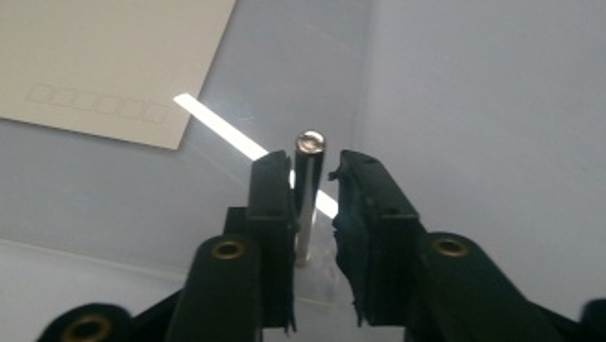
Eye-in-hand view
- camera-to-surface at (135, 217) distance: 141 mm
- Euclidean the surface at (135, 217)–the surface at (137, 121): 42 mm
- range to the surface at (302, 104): 170 mm
